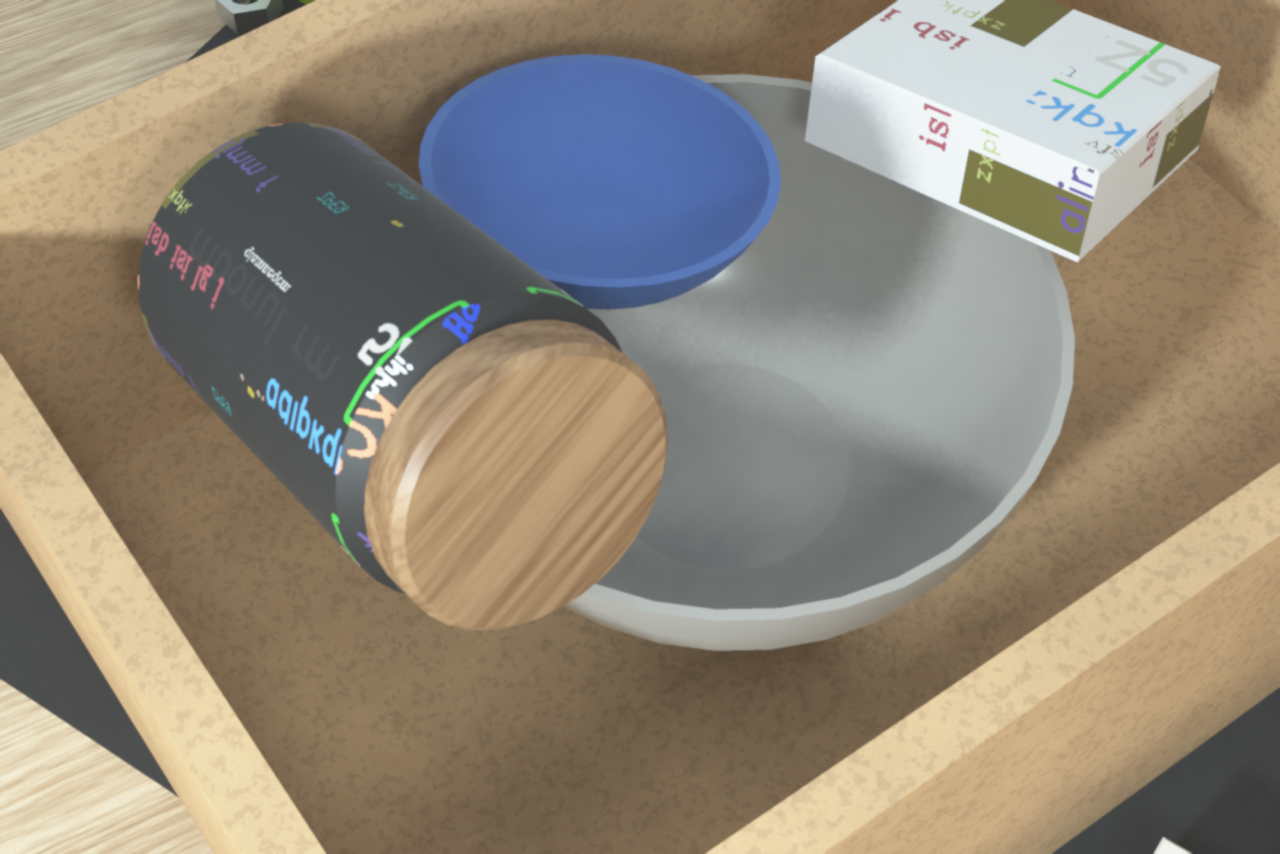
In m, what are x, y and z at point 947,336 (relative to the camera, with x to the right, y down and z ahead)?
(0.087, -0.026, 0.565)

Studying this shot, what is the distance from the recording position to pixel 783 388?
584mm

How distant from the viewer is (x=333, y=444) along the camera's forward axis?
0.401 metres

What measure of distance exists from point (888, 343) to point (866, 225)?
0.035 metres

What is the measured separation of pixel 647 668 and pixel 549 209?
0.417 feet

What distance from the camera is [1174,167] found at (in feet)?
1.758

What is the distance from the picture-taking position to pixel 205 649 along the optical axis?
54.2 centimetres

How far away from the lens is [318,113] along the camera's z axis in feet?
1.730

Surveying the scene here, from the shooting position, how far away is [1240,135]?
61.0cm

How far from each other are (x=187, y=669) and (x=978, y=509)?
0.708 feet

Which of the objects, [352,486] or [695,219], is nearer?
[352,486]

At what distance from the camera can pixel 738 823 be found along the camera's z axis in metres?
0.512

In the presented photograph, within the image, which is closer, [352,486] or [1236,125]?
[352,486]

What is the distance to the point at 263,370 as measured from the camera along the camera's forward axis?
42.3 centimetres

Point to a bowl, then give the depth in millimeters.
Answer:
(605,174), 553 millimeters

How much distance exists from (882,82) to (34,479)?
0.233 meters

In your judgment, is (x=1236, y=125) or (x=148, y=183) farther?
(x=1236, y=125)

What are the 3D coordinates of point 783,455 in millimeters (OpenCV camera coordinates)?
(41, 8, 571)
